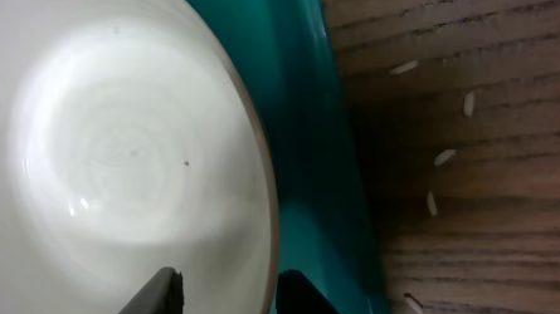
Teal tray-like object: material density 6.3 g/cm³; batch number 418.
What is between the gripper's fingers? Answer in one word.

Bowl

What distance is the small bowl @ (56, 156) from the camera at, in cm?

12.9

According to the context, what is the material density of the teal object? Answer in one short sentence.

Its material density is 6.3 g/cm³.

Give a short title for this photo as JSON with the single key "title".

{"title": "Gripper at the Rim of an Off-White Bowl"}

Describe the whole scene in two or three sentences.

A round, off-white bowl fills much of the left side, with black gripper fingers on either side of its rim at the bottom. Beneath it is a teal, tray-like object. To the right is a brown wood-grain surface with several small, pale, elongated marks or pieces on it.

